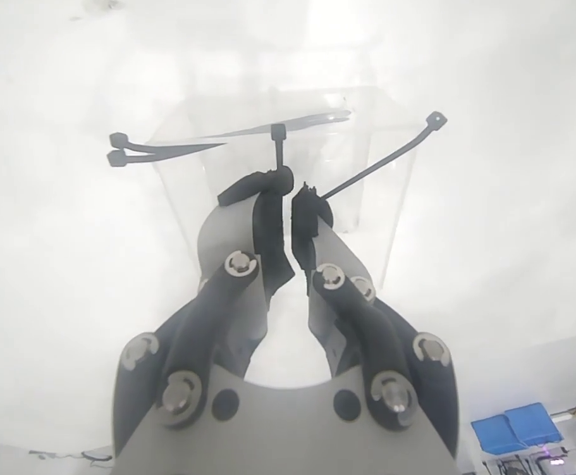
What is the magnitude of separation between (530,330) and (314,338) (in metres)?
0.21

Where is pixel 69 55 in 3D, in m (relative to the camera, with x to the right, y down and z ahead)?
(-0.088, -0.074, 0.107)

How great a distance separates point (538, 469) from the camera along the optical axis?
398.4cm

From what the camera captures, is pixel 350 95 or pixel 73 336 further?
pixel 73 336

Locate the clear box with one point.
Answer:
[386,227]

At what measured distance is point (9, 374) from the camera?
290mm

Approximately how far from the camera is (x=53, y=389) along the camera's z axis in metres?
0.32

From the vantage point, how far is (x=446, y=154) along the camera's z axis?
14.4cm

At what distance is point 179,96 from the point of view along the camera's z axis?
0.12 m

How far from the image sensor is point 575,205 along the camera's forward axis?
0.17m

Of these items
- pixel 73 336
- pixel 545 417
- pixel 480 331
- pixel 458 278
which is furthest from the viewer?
pixel 545 417

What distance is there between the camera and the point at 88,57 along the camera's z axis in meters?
0.11

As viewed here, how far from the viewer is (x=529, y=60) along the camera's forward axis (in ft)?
0.37

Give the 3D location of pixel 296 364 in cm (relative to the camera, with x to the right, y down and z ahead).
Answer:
(0.9, 12.8, 31.1)

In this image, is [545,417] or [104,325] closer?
[104,325]

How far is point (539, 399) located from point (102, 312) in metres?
3.69

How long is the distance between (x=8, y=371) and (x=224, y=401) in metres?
0.34

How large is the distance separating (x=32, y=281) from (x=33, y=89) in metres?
0.14
